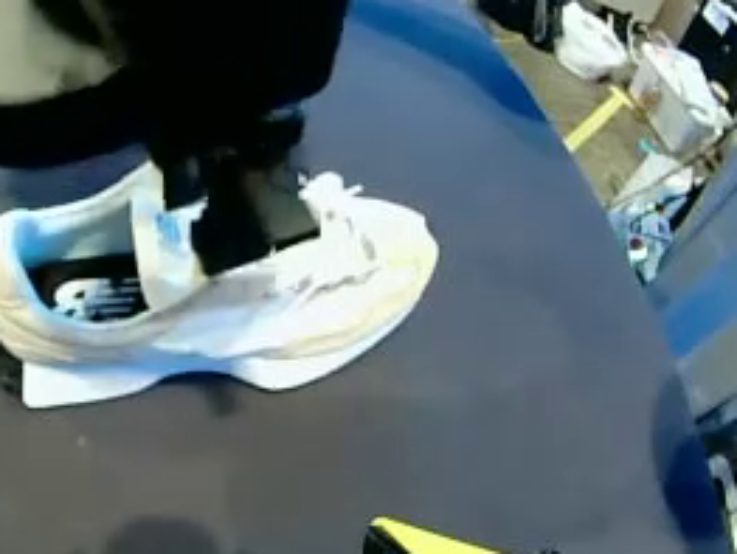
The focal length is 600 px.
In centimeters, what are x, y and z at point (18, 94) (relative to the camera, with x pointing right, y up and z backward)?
(-8.1, 4.6, -12.0)

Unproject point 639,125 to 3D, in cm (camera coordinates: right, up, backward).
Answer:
(117.6, 60.7, -224.9)

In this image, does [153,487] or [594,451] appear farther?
[594,451]

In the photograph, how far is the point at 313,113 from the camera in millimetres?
514

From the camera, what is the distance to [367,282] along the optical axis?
1.166ft

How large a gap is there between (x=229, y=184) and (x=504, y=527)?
30.0 cm

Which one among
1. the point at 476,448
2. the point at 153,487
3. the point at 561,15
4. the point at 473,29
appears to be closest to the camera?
the point at 153,487

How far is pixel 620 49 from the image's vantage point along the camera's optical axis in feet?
7.428

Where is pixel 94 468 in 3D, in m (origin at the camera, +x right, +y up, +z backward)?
(-0.153, -0.112, -0.304)

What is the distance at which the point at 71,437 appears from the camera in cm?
30.9

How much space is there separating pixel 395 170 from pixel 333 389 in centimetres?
20.9

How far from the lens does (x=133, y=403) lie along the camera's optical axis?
0.332m

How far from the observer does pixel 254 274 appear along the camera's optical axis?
0.942 ft

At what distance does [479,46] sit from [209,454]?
0.553 meters

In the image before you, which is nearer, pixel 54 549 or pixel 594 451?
pixel 54 549

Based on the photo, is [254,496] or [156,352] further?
[254,496]

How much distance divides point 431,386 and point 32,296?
0.860 feet

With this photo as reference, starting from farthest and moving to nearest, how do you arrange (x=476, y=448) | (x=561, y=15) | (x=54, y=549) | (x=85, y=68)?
(x=561, y=15), (x=476, y=448), (x=54, y=549), (x=85, y=68)

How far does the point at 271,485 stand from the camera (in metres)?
0.334

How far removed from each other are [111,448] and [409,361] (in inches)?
8.03

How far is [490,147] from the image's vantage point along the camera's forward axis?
56.0 cm

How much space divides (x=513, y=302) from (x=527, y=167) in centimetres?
16.3

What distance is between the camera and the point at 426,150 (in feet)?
1.740
